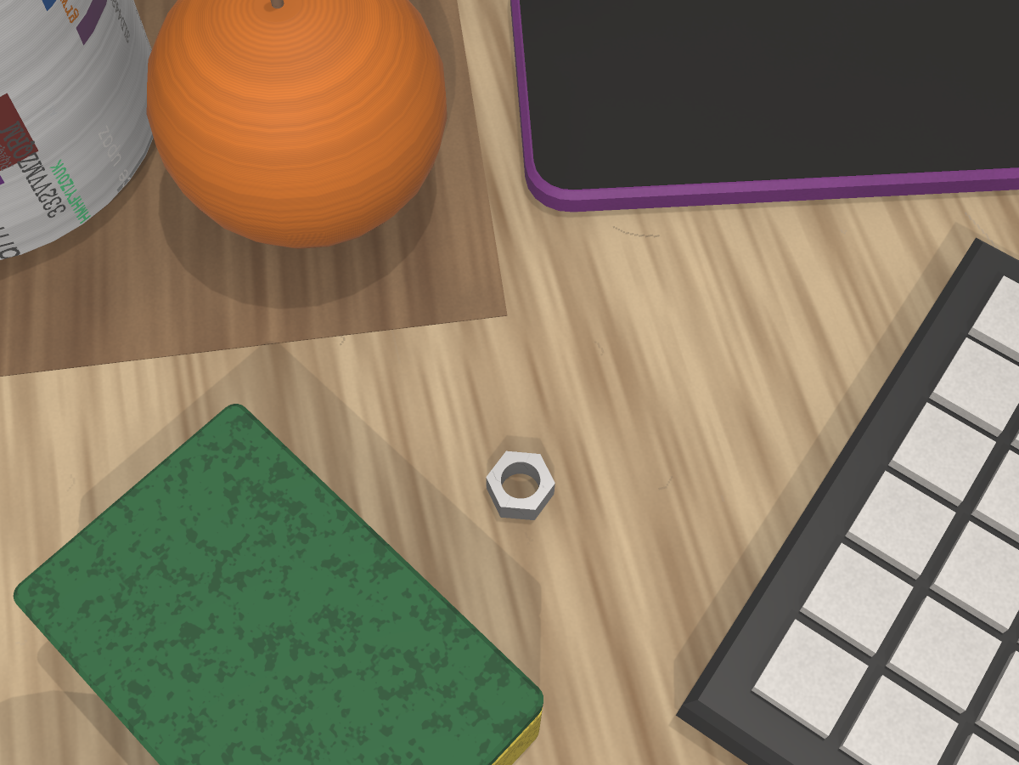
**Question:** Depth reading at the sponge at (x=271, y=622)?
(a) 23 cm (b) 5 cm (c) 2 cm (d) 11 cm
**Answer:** a

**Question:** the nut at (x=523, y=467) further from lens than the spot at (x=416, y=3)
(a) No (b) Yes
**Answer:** a

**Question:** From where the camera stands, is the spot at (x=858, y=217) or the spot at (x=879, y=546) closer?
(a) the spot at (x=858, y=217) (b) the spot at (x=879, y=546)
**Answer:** b

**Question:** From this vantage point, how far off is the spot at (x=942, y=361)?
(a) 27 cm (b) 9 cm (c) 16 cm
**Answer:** a

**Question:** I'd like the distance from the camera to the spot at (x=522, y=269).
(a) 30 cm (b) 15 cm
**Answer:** a

